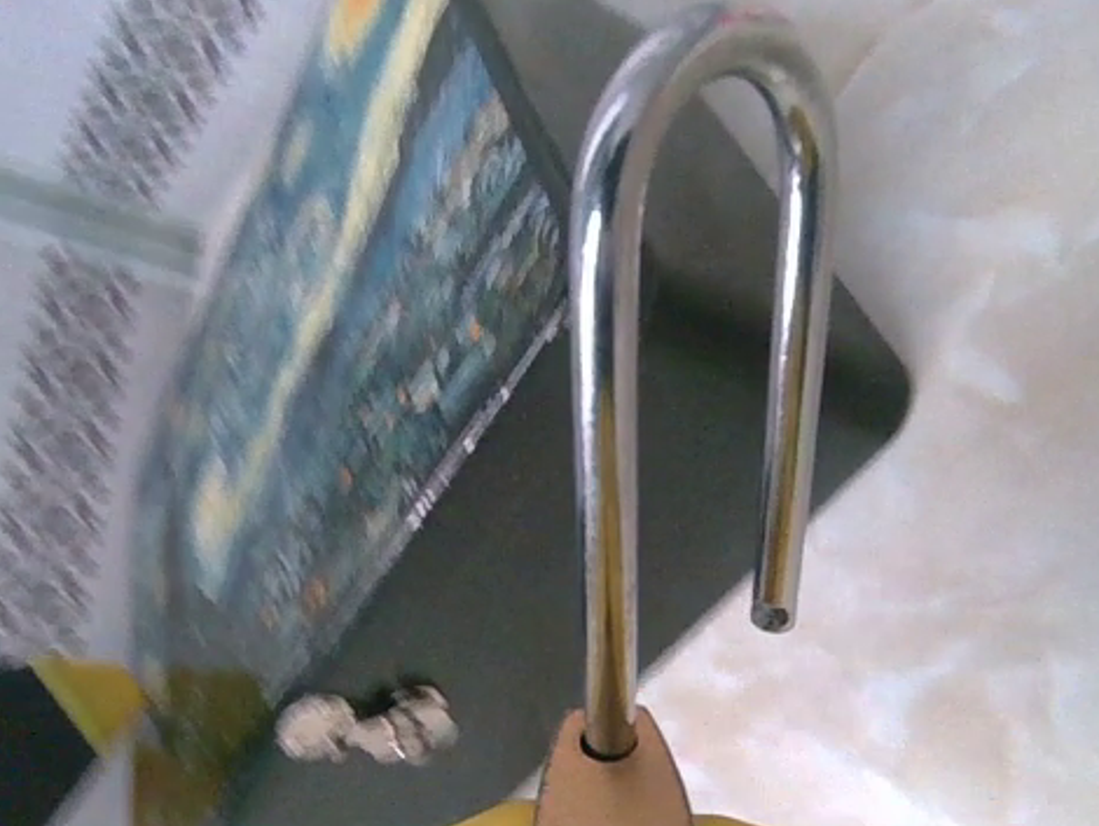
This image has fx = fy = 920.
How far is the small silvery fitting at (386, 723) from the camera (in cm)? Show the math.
Physical size ≈ 4.0 cm
Edge pixels: (277, 723), (454, 723)
Size in the image = 454 - 277 = 177 px
Distance = focal length * physical size / size in the image = 920 * 4.0 / 177 = 20.8 cm
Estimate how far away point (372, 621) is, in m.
0.176
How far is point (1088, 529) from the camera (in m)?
0.152
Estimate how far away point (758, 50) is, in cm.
7.4
